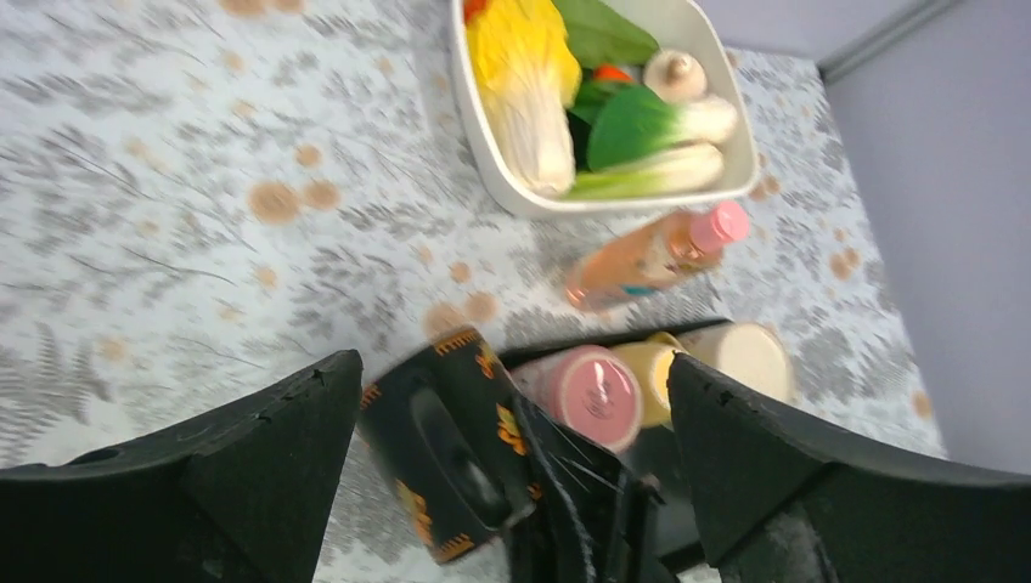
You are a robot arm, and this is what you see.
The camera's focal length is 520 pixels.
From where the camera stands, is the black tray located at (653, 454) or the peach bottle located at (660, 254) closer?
The nearer one is the peach bottle.
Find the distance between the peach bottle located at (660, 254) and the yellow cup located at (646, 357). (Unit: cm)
About 9.4 centimetres, straight-line.
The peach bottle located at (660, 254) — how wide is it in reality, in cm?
5.6 centimetres wide.
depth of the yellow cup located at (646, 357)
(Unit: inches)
Roughly 17.9 inches from the viewpoint.
